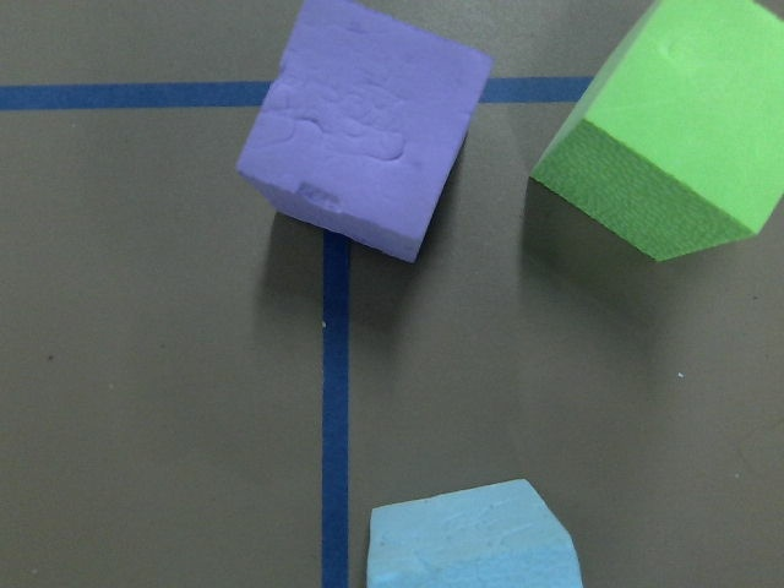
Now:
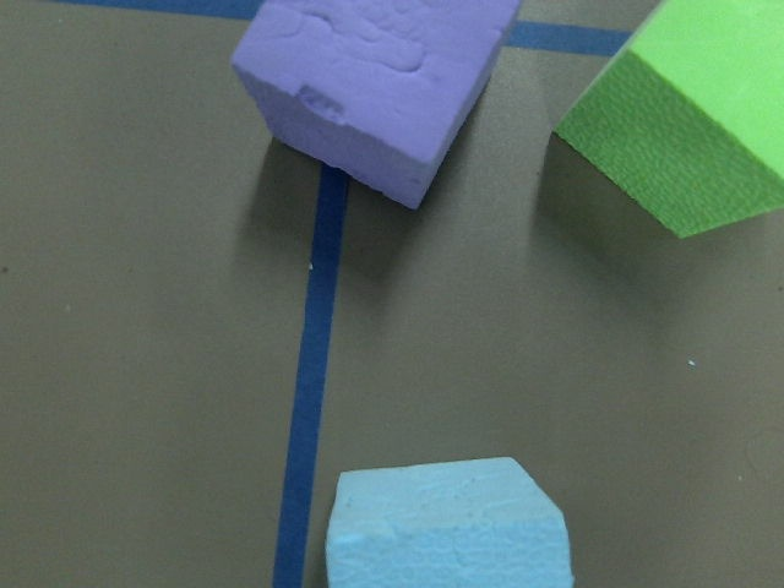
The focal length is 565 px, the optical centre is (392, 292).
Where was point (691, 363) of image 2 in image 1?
[680, 375]
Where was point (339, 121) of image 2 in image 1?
[337, 210]
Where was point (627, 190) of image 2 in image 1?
[604, 223]
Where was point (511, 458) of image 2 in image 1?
[524, 480]
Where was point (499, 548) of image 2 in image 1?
[516, 572]
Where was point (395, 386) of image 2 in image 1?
[411, 425]
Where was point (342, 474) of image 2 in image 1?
[373, 510]
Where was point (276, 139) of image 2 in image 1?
[280, 212]
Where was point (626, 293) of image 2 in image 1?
[613, 317]
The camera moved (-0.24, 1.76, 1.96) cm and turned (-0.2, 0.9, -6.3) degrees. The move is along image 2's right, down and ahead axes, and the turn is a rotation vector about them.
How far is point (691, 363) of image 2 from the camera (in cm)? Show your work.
Same point in image 1: (680, 375)
Lens distortion: small
Without the rotation = (680, 375) rotated by (0.2, -0.9, 6.3) degrees = (658, 403)
Parallax in y = 403 - 363 = 40 px
Pixels from centre = 403 - 292 = 111 px
Depth = (focal length * move down - pixels from centre * move ahead) / parallax = (565 * 1.76 - 111 * 1.96) / 40 = (994.4 - 217.56) / 40 = 776.84 / 40 = 19.4 cm
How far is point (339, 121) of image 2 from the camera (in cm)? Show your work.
Same point in image 1: (337, 210)
Lens distortion: small
Without the rotation = (337, 210) rotated by (0.2, -0.9, 6.3) degrees = (337, 202)
Parallax in y = 202 - 121 = 81 px
Pixels from centre = 202 - 292 = -90 px
Depth = (focal length * move down - pixels from centre * move ahead) / parallax = (565 * 1.76 - (-90) * 1.96) / 81 = (994.4 - (-176.4)) / 81 = 1170.8 / 81 = 14.5 cm
